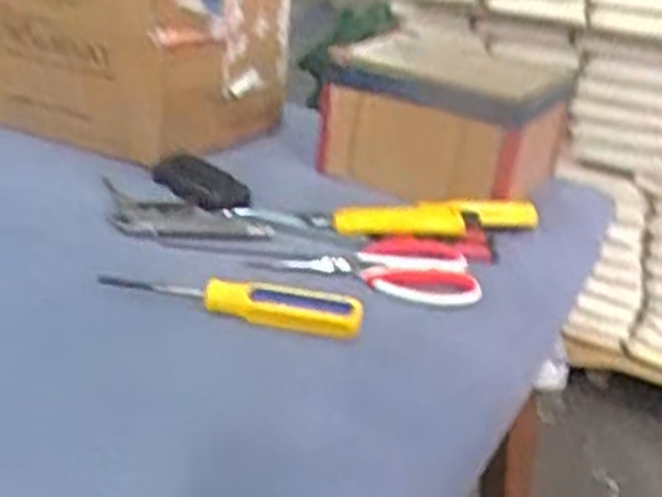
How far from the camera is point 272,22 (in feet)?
3.101

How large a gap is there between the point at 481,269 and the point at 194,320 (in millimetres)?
260

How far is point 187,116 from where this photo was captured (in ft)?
2.892

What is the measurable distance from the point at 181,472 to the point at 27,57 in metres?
0.600

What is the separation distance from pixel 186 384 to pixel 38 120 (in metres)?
0.520

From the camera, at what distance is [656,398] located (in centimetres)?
192.4

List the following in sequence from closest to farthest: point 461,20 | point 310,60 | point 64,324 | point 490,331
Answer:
point 64,324
point 490,331
point 461,20
point 310,60

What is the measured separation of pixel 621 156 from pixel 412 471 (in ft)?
4.252

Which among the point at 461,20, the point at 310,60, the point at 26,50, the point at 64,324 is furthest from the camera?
the point at 310,60

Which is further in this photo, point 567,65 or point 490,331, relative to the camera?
point 567,65

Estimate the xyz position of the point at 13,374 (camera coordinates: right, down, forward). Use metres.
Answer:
(-0.203, 0.080, 0.566)

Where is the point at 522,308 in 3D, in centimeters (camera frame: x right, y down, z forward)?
(15.2, 4.8, 72.0)

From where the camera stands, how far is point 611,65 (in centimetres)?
163.0

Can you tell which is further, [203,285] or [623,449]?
[623,449]

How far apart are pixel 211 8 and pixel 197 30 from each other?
0.028 metres

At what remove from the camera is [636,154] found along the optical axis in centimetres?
169.5

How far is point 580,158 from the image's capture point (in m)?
1.670

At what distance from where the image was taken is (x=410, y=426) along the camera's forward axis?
1.854 feet

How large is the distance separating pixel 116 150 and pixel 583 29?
3.307 feet

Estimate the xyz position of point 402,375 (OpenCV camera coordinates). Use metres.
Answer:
(0.048, 0.085, 0.603)

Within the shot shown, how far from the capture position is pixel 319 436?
547 mm

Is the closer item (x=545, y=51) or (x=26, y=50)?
(x=26, y=50)

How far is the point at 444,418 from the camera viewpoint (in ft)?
1.894
